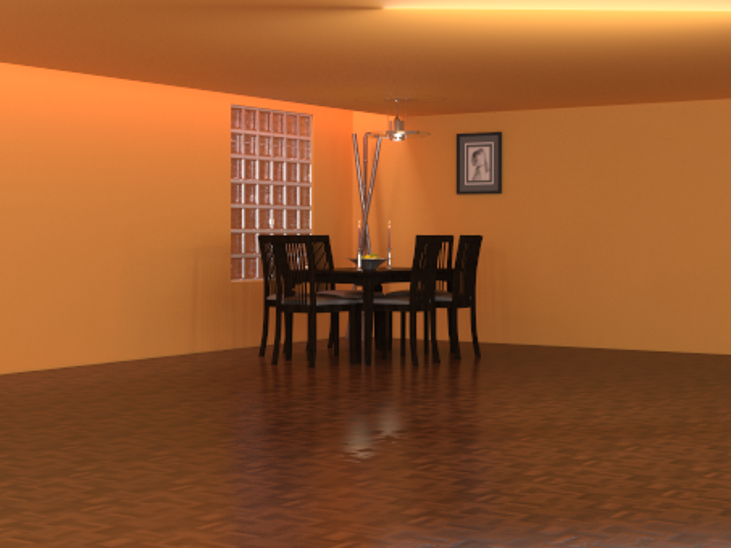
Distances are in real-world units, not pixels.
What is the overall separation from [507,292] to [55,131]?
3.87 meters

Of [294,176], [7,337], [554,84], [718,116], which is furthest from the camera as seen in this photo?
[294,176]

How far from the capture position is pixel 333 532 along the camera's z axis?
153 inches

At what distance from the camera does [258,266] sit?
1030 centimetres

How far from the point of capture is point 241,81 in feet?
27.8

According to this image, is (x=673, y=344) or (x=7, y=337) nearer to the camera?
(x=7, y=337)

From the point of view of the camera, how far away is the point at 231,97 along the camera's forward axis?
9.94 meters

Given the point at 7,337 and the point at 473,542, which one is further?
the point at 7,337

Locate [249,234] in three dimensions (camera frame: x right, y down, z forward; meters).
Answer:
(-0.83, -0.28, 10.18)

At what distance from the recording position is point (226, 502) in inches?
168

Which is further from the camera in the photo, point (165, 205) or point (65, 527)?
point (165, 205)

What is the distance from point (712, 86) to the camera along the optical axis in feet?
29.8

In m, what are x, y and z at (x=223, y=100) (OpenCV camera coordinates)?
(-0.98, -1.20, 9.86)

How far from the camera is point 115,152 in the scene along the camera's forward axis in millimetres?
8854

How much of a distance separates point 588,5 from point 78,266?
154 inches

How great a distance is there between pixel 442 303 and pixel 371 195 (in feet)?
6.96

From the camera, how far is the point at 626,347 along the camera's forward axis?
33.9 feet

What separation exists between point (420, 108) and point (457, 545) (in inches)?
274

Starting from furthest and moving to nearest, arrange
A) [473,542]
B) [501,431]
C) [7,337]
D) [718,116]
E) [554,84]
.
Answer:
[718,116] > [554,84] > [7,337] > [501,431] > [473,542]

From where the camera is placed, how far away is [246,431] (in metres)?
5.83

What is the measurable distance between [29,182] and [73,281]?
700 millimetres

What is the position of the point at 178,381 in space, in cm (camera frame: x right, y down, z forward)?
(-102, 59, 776)

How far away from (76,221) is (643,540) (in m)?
5.38
